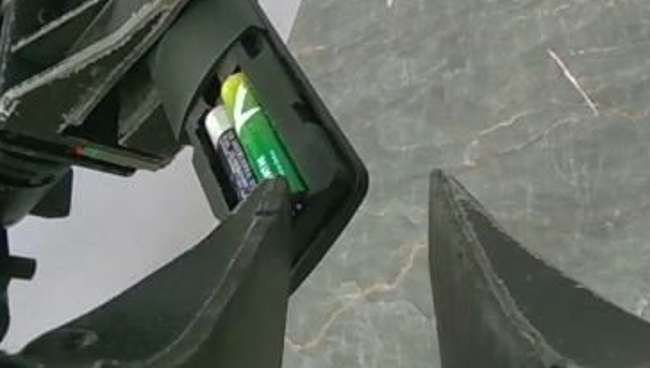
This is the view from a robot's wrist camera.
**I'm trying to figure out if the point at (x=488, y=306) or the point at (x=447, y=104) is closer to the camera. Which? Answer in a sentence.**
The point at (x=488, y=306) is in front.

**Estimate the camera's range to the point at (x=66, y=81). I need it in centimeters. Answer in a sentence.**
The camera is 22.9 cm from the point at (x=66, y=81).

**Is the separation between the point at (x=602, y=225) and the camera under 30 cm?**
no

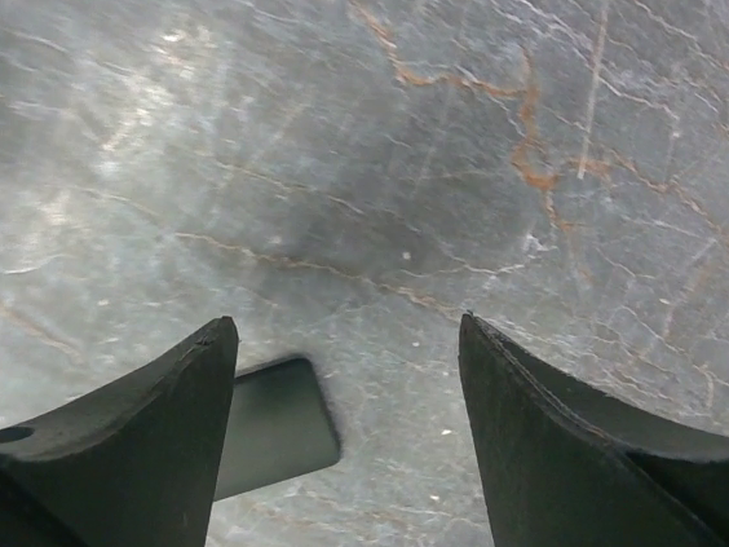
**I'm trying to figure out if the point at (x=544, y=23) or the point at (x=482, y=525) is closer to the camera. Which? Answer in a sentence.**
The point at (x=544, y=23) is in front.

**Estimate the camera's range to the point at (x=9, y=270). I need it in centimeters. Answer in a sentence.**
The camera is 16.0 cm from the point at (x=9, y=270).

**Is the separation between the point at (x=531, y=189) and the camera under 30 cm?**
yes

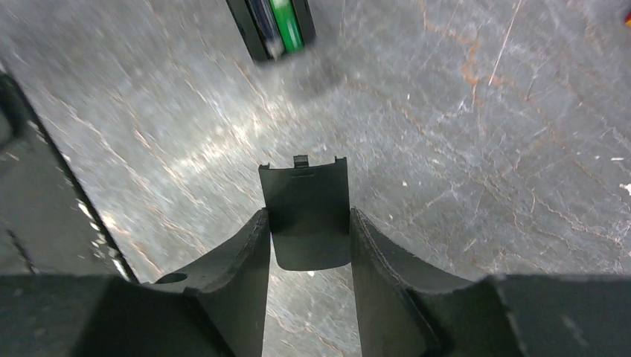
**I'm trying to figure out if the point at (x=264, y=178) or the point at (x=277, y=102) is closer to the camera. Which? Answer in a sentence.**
The point at (x=264, y=178) is in front.

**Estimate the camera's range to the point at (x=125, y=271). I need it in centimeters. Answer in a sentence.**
The camera is 25.6 cm from the point at (x=125, y=271).

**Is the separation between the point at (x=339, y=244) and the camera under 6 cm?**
no

